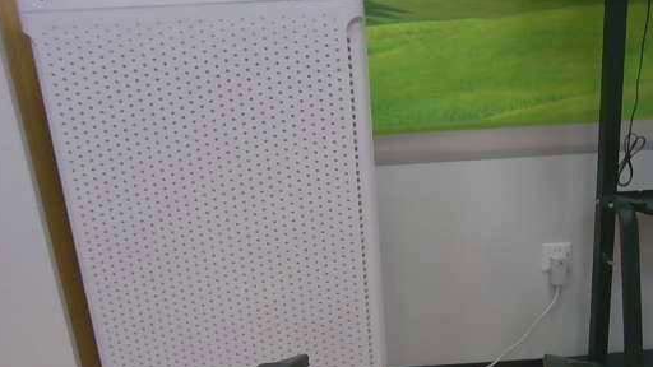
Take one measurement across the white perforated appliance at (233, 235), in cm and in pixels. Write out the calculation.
Actual span ≈ 54.2 cm
Opposite edges: (77, 246), (375, 226)
Apparent span = √((375 − 77)² + (246 − 226)²) = 299 px
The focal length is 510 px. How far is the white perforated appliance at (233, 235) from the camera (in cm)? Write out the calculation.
Depth = focal length × actual span / apparent span = 510 × 54.2 / 299 = 92.4 cm
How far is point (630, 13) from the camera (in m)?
1.323
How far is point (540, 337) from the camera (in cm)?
157.2
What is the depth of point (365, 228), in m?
0.928
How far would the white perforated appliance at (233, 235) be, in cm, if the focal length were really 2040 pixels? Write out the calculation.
Depth = focal length × actual span / apparent span = 2040 × 54.2 / 299 = 369.8 cm
